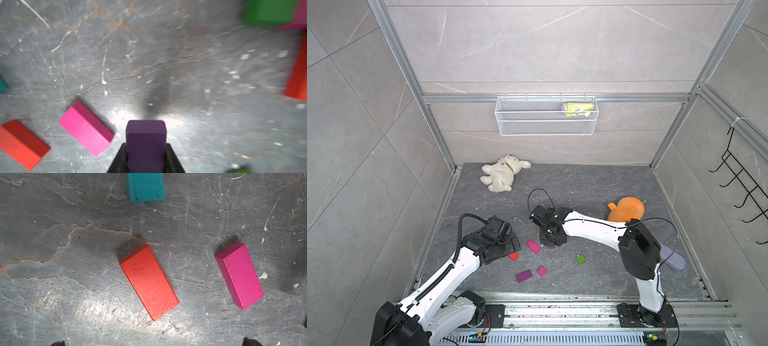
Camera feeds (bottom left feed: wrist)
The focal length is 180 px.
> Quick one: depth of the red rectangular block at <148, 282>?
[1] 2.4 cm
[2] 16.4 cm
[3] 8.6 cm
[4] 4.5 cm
2
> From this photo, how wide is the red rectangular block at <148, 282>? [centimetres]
2.9 cm
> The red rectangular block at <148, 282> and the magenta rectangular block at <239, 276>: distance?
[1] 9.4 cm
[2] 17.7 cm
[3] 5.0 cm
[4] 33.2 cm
1
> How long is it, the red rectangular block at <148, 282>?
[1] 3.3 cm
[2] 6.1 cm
2
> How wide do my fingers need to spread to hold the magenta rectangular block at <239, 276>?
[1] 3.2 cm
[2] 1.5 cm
1
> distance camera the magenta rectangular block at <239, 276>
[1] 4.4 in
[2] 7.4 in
2
